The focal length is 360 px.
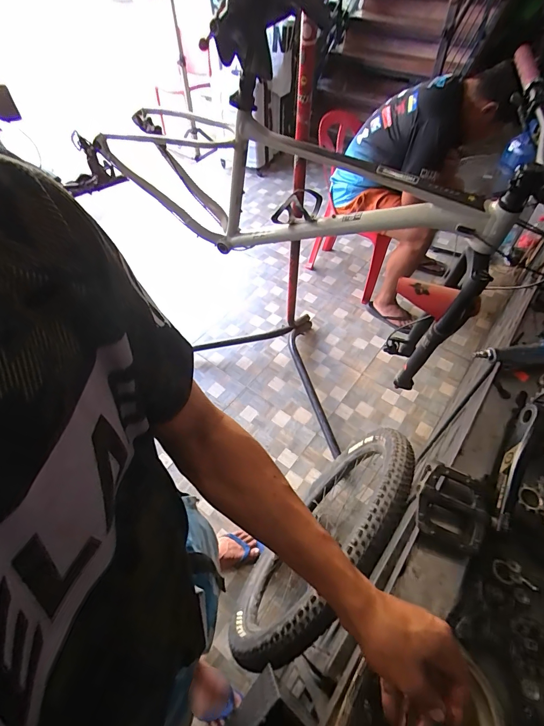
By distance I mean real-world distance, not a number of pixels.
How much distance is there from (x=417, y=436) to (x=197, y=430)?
1.357 metres

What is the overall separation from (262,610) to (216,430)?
104.6 centimetres

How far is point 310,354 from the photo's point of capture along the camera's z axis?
175.0cm

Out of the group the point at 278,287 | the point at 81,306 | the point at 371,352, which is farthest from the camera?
the point at 278,287

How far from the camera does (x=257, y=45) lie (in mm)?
656

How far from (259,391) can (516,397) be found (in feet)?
3.752

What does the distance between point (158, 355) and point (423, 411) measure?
1506 millimetres

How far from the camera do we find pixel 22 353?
18.0 centimetres

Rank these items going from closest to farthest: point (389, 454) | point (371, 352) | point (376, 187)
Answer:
point (389, 454), point (376, 187), point (371, 352)

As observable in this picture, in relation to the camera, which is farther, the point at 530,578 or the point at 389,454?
the point at 389,454

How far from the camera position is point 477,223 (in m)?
0.708

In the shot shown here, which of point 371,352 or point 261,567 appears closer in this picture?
point 261,567

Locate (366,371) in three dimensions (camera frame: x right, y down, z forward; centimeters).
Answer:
(46.1, 4.1, 173.6)

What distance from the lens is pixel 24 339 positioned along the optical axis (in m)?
0.183

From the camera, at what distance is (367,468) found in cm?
141.2

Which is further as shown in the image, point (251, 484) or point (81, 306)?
point (251, 484)

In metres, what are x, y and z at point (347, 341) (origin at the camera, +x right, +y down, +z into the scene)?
(0.385, -0.108, 1.812)

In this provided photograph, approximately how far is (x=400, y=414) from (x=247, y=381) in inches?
28.12

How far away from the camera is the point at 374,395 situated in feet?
5.531

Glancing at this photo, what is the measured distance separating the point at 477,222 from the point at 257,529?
0.704 metres

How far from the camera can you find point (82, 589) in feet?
0.718

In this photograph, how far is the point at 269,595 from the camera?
1160mm

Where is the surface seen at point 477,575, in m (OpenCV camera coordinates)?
(0.273, 0.282, 0.471)
